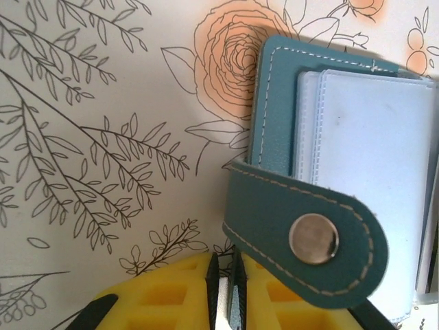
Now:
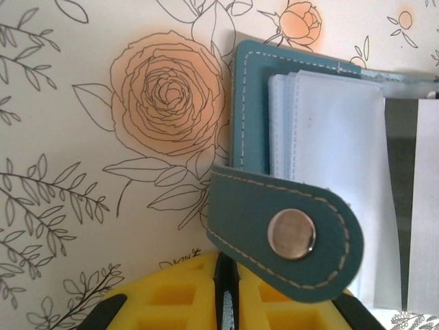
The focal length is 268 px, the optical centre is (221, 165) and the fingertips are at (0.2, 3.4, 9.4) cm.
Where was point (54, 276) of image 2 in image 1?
[141, 227]
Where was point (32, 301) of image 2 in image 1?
[124, 248]
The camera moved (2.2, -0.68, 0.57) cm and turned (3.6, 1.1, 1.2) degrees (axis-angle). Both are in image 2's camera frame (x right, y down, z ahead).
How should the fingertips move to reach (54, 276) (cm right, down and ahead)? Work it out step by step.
Match in image 1: (141, 227)
Lens distortion: small
With the camera's turn undone = (141, 227) rotated by (-3.6, -1.1, -1.2) degrees = (135, 247)
Shift in x = 135 - 54 = 81 px
Pixels from centre = 135 - 221 = -86 px
Depth = (focal length · move right - pixels from centre · move ahead) / shift = (268 · 2.2 - (-86) · 0.57) / 81 = (589.6 - (-49.02)) / 81 = 638.62 / 81 = 7.9 cm
Right of the camera = (x - centre x) · depth / focal length = (54 - 221) · 7.9 / 268 = -4.9 cm
Down from the camera = (y - centre y) · depth / focal length = (276 - 165) · 7.9 / 268 = 3.3 cm
From the fingertips = (right, down, depth) - fingertips = (-4.9, 3.3, 7.9) - (0.2, 3.4, 9.4) = (-5.1, -0.1, -1.5) cm
Would closing now pinch that exact spot? no
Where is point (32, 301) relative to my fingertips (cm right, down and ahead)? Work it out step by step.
Match in image 1: (124, 248)
Lens distortion: small
With the camera's turn undone = (124, 248) rotated by (-3.6, -1.1, -1.2) degrees = (118, 270)
Shift in x = 118 - 32 = 86 px
Pixels from centre = 118 - 221 = -103 px
Depth = (focal length · move right - pixels from centre · move ahead) / shift = (268 · 2.2 - (-103) · 0.57) / 86 = (589.6 - (-58.71)) / 86 = 648.31 / 86 = 7.5 cm
Right of the camera = (x - centre x) · depth / focal length = (32 - 221) · 7.5 / 268 = -5.3 cm
Down from the camera = (y - centre y) · depth / focal length = (301 - 165) · 7.5 / 268 = 3.8 cm
From the fingertips = (right, down, depth) - fingertips = (-5.3, 3.8, 7.5) - (0.2, 3.4, 9.4) = (-5.5, 0.4, -1.9) cm
Would closing now pinch that exact spot? no
